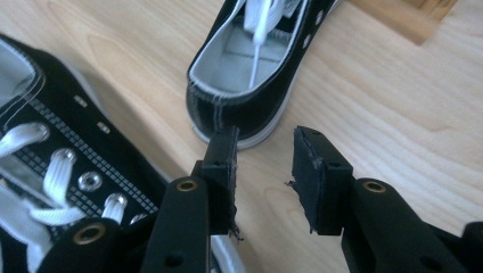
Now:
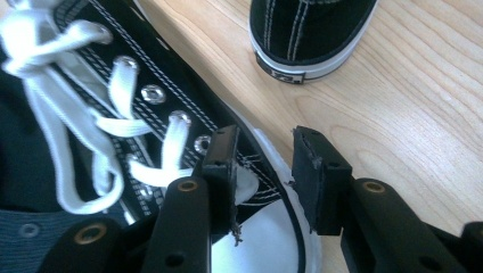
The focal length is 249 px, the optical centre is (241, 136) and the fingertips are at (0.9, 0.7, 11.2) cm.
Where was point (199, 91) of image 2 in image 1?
[138, 170]
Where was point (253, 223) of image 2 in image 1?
out of view
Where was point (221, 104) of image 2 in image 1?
[159, 179]
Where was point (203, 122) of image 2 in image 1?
[139, 202]
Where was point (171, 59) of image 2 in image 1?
[110, 142]
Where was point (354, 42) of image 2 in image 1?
[280, 113]
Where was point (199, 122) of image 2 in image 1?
[135, 202]
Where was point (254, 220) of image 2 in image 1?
out of view
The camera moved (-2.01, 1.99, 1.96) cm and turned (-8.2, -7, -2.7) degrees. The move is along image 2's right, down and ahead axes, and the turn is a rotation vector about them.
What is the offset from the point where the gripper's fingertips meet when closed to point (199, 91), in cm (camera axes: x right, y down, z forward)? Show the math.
Same point in image 1: (138, 170)
Lens distortion: small
Corrected for the turn = (138, 170) rotated by (8.2, 7, 2.7) degrees = (172, 130)
Disparity in y = 130 − 91 = 39 px
Pixels from centre = 130 − 136 = -6 px
Depth = (focal length × move down − pixels from centre × move ahead) ÷ disparity = (249 × 1.99 − (-6) × 1.96) ÷ 39 = (495.51 − (-11.76)) ÷ 39 = 507.27 ÷ 39 = 13.0 cm
Right of the camera = (x − centre x) × depth ÷ focal length = (199 − 241) × 13.0 ÷ 249 = -2.2 cm
Down from the camera = (y − centre y) × depth ÷ focal length = (91 − 136) × 13.0 ÷ 249 = -2.3 cm
Offset = (right, down, depth) − fingertips = (-2.2, -2.3, 13.0) − (0.9, 0.7, 11.2) = (-3.1, -3.0, 1.8) cm
If I closed now, would that point be between the fingertips? no
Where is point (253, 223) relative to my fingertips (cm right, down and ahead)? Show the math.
Same point in image 1: out of view, so can't triangulate
Depth by eye ≈ 11.8 cm
Right of the camera = (x − centre x) × depth ÷ focal length = (253 − 241) × 11.8 ÷ 249 = 0.6 cm
Down from the camera = (y − centre y) × depth ÷ focal length = (223 − 136) × 11.8 ÷ 249 = 4.1 cm
Offset = (right, down, depth) − fingertips = (0.6, 4.1, 11.8) − (0.9, 0.7, 11.2) = (-0.3, 3.4, 0.6) cm
If I closed now, would that point be between the fingertips? no
